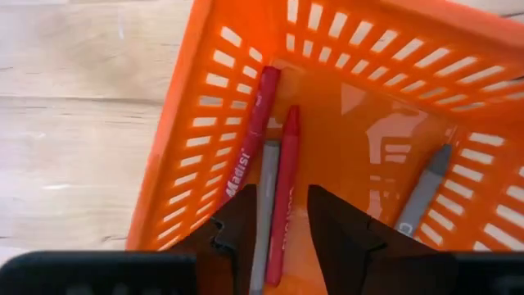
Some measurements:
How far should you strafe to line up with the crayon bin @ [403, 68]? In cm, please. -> For the crayon bin @ [403, 68]: 3.7 cm to the right.
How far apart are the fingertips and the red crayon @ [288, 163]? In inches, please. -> 0.6 in, roughly.
